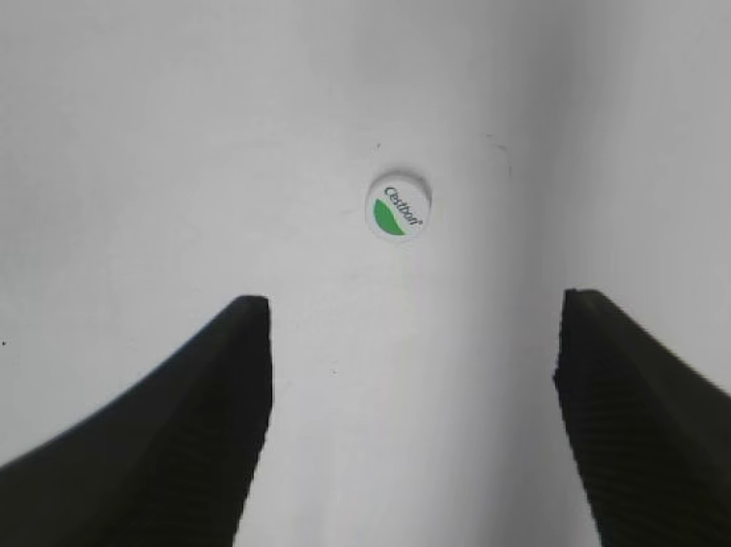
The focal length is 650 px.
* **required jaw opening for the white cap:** 0.029 m
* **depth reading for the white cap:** 0.293 m
